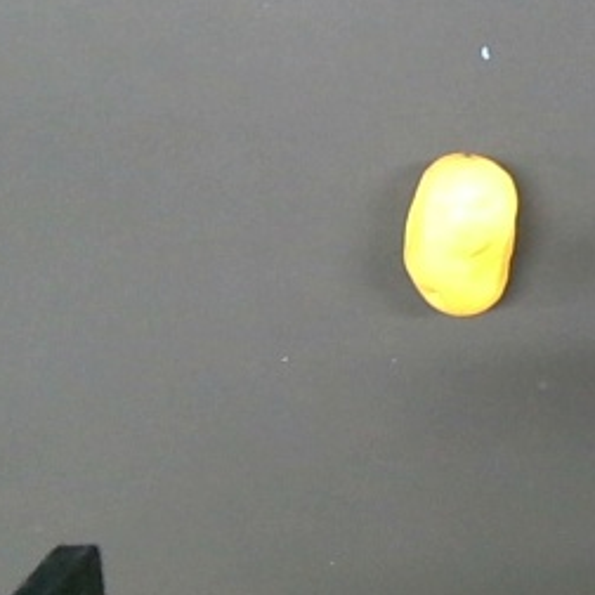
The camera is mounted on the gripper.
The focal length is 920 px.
> What depth would a depth sensor at the camera report for the potato? Tell me briefly.
Estimated at 19.0 inches.
> Tell me how wide the potato is. Tell me briefly.
roughly 2.3 inches
